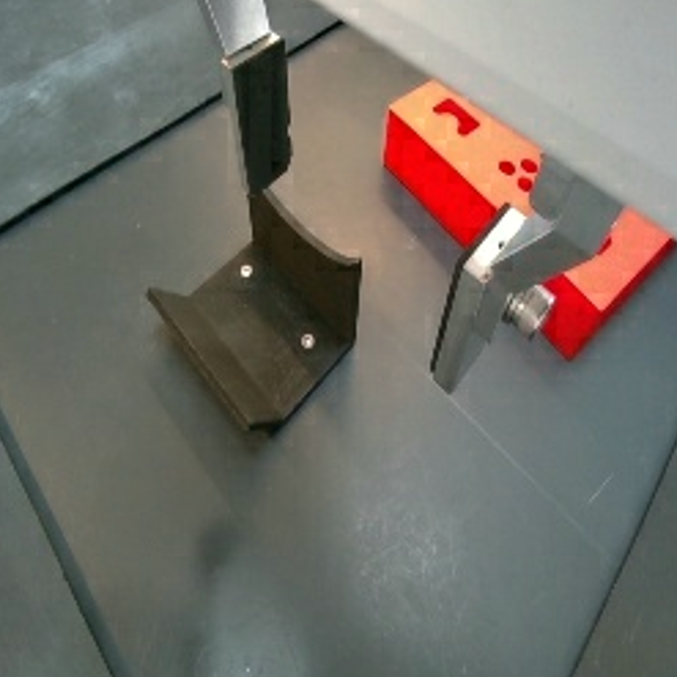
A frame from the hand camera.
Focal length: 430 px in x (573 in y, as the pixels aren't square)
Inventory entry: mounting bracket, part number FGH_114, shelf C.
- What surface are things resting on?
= They are resting on a smooth, dark grey, slightly scuffed flat surface.
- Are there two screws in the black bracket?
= Yes, two small silver screws are visible in it.
- i need the depth for the point at (201, 195)
Measure in inches.
= 16.3
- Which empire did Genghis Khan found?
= The Mongol Empire
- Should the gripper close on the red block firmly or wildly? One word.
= Firmly
- Next, the distance between the dark fixture located at (264, 330) and the spot located at (393, 250). Measure in inches.
= 5.2
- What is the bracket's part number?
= The bracket's part number is FGH_114.
